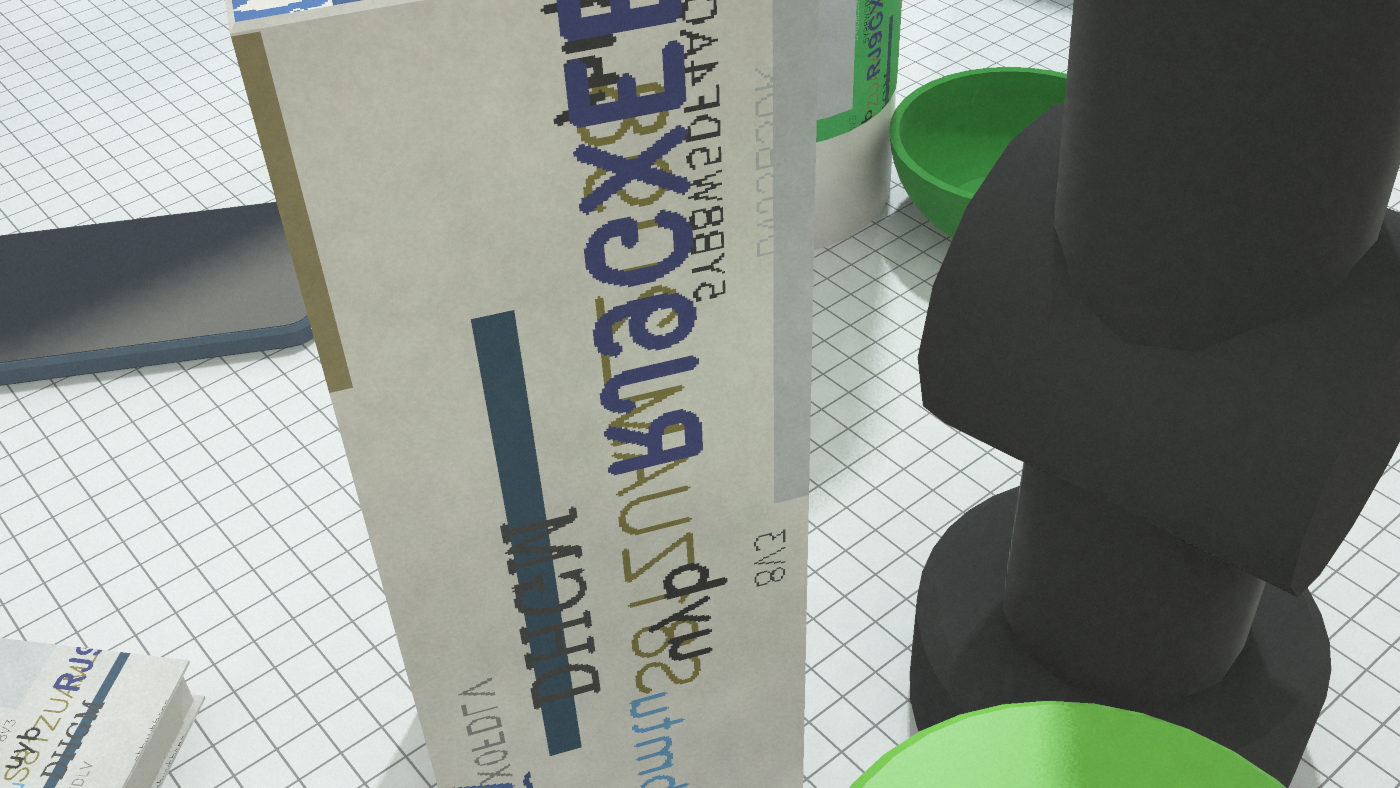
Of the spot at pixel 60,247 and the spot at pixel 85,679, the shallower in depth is the spot at pixel 85,679.
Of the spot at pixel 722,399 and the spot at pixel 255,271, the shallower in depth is the spot at pixel 722,399.
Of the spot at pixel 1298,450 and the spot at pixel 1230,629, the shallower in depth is the spot at pixel 1298,450.
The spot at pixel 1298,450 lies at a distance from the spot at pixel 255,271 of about 0.330 m.
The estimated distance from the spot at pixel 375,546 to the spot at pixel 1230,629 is 0.167 m.
